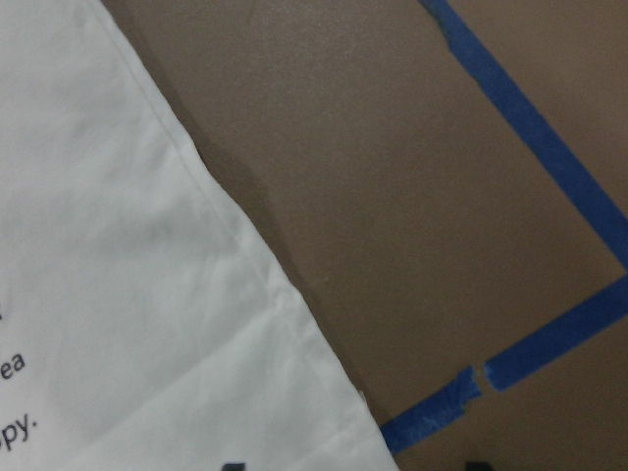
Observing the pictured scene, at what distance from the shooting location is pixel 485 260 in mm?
150

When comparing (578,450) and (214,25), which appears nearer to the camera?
(578,450)

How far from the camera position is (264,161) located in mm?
171

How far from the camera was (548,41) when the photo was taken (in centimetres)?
15.6

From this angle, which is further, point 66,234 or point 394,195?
point 66,234

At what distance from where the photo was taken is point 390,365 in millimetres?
151

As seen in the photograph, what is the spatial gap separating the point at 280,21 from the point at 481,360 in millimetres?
145

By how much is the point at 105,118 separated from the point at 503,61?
155 mm

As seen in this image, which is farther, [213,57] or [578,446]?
[213,57]

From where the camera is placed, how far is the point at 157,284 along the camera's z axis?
17.0 centimetres

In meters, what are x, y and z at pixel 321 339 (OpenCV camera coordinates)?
(0.002, 0.036, 0.154)

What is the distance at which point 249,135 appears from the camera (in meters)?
0.174

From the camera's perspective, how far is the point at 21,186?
18.9 cm

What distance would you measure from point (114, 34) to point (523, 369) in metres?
0.202

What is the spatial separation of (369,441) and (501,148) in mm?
106

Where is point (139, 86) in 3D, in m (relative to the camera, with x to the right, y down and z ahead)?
(-0.071, -0.060, 0.184)

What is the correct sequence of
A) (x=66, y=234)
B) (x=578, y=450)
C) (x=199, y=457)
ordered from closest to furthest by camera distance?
(x=578, y=450), (x=199, y=457), (x=66, y=234)

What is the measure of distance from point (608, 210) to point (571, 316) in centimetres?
3.6

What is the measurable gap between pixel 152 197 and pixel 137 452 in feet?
0.306

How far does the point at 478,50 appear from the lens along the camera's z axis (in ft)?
0.528

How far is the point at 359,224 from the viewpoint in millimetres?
160

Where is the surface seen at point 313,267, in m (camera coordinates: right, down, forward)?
(-0.001, 0.012, 0.162)

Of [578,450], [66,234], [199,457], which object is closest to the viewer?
[578,450]
